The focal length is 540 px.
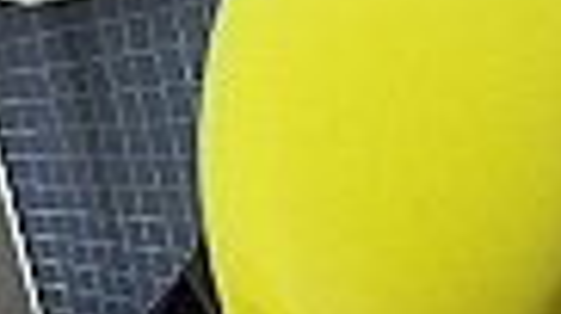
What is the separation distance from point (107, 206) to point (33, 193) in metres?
0.22

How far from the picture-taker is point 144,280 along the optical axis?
3.016 feet

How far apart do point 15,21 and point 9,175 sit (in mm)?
313

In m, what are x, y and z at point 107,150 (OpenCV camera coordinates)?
(-0.279, -0.010, 0.886)

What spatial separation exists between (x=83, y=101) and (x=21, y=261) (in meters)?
0.43

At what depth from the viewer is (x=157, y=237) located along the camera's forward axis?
34.27 inches

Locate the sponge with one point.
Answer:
[477,132]

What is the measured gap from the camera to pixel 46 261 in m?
1.08

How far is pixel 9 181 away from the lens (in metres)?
1.09

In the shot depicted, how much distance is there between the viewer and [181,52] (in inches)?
28.97

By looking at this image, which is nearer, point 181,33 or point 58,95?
point 181,33

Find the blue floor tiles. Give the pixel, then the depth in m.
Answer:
[89, 144], 0.910 m

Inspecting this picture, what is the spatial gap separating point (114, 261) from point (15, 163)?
29.6 centimetres

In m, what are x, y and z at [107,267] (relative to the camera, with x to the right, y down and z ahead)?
(-0.304, 0.196, 0.968)

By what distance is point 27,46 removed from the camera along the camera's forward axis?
0.94 m

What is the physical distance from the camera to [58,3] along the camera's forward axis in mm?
863

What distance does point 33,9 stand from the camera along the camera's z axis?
0.90 meters
